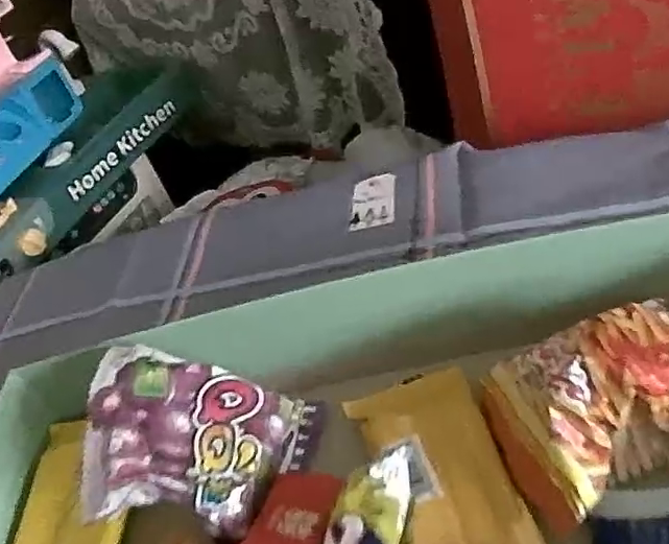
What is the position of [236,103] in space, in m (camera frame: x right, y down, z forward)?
(-0.134, -0.234, 1.047)

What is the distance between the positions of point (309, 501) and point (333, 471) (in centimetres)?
2.8

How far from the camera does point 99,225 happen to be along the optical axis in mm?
916

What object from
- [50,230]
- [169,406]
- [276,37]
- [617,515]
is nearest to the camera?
[617,515]

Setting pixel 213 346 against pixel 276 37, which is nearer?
pixel 213 346

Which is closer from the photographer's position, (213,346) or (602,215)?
(213,346)

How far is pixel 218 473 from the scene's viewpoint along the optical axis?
295 mm

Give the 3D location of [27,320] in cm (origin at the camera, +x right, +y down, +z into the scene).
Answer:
(-22.0, 2.7, 52.8)

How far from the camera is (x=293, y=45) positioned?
92.4cm

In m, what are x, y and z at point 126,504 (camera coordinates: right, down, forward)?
(-0.082, 0.088, 0.285)

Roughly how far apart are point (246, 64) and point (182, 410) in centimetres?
74.8

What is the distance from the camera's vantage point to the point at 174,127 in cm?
113.3

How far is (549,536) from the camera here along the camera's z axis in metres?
0.260

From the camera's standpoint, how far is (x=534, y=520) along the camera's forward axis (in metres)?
0.259

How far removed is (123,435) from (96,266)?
27.8 cm

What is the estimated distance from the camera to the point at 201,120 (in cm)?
110.4

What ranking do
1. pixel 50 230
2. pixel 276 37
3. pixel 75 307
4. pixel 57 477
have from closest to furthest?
pixel 57 477 < pixel 75 307 < pixel 50 230 < pixel 276 37

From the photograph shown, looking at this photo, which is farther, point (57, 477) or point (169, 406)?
point (57, 477)

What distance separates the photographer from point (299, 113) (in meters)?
1.002

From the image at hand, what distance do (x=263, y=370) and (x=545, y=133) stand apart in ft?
0.978

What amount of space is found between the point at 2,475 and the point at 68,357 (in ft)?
0.217

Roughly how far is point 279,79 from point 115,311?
0.564m

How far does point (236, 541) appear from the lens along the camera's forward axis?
0.935 ft
